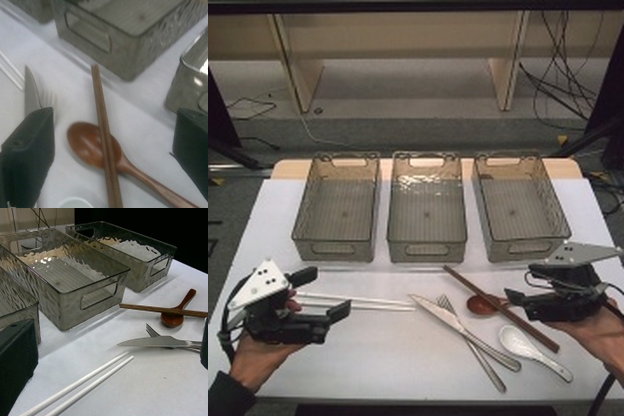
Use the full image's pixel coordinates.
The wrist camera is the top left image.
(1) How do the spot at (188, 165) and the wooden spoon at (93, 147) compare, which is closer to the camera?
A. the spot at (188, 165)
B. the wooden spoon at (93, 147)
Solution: A
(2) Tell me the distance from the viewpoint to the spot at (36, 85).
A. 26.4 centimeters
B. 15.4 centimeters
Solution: A
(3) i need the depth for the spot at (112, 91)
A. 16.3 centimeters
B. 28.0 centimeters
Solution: B
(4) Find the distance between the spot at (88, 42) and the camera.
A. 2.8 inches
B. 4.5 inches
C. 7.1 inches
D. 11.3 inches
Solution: D
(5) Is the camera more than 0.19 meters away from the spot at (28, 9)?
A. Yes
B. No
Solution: A
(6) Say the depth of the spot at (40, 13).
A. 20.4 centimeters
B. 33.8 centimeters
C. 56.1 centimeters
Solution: B
